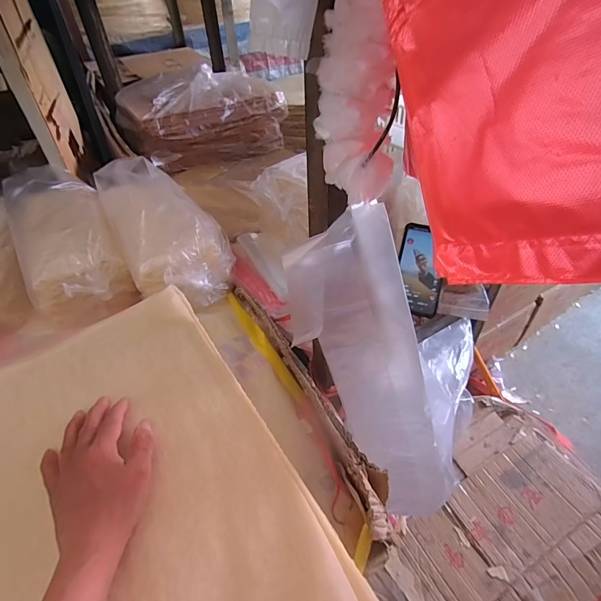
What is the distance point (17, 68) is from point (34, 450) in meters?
0.583

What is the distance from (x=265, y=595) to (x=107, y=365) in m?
0.302

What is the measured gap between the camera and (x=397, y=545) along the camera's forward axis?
2.199 feet

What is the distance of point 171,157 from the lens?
993 mm

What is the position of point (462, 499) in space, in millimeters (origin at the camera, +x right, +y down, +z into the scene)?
(328, 402, 721)

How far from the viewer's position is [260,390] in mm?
448

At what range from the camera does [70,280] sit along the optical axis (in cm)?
49.8

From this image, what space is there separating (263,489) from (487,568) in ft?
1.887

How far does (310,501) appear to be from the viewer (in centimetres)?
31.0

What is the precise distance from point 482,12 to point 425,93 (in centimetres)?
2.9

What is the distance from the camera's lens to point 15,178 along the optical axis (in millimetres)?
604

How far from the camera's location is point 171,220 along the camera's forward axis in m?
0.538

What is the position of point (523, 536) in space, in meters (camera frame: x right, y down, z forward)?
(0.421, 0.445, 0.673)

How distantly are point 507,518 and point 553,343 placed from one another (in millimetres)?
705

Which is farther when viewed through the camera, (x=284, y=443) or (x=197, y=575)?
(x=284, y=443)

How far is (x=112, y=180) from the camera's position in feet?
2.086

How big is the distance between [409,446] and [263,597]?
190 mm

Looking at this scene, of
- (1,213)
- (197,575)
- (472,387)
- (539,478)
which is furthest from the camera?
(472,387)

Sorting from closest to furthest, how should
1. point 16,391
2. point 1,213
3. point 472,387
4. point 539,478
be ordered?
point 16,391 < point 1,213 < point 539,478 < point 472,387

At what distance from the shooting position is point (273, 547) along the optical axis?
294 millimetres

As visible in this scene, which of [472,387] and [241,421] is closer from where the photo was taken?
[241,421]

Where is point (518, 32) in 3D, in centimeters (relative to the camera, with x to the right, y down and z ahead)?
(7.2, -8.8, 11.7)

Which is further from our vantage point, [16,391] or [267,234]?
[267,234]
